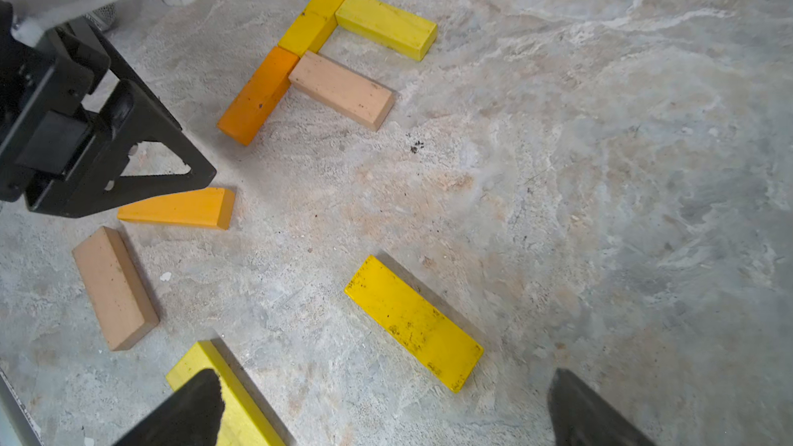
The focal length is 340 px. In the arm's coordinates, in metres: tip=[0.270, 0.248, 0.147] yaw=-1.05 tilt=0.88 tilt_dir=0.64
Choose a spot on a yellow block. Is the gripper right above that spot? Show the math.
Yellow block: pixel (412, 322)
Spot straight below the gripper: (411, 364)
Error right in the picture ≈ 0.002 m
Error up in the picture ≈ 0.023 m
Picture right, in the arm's axes = (cos(yaw), sin(yaw)) = (cos(-1.05), sin(-1.05)) = (0.498, -0.867)
Picture up, in the arm's axes = (-sin(yaw), cos(yaw)) = (0.867, 0.498)
Move = error right × picture right + error up × picture up = 0.002 × (0.498, -0.867) + 0.023 × (0.867, 0.498) = (0.021, 0.010) m
Target = tip + move = (0.270, 0.248) + (0.021, 0.010) = (0.291, 0.258) m
Distance to move = √(0.021² + 0.010²) = 0.023 m
Lined up (within 0.02 m)? 0.023 ≥ 0.02, so no
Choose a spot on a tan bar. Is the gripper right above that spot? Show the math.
Tan bar: pixel (342, 88)
Spot straight below the gripper: (411, 364)
Error right in the picture ≈ -0.051 m
Error up in the picture ≈ 0.195 m
Picture right, in the arm's axes = (cos(yaw), sin(yaw)) = (cos(-1.05), sin(-1.05)) = (0.498, -0.867)
Picture up, in the arm's axes = (-sin(yaw), cos(yaw)) = (0.867, 0.498)
Move = error right × picture right + error up × picture up = -0.051 × (0.498, -0.867) + 0.195 × (0.867, 0.498) = (0.144, 0.141) m
Target = tip + move = (0.270, 0.248) + (0.144, 0.141) = (0.414, 0.389) m
Distance to move = √(0.144² + 0.141²) = 0.202 m
Lined up (within 0.02 m)? 0.202 ≥ 0.02, so no
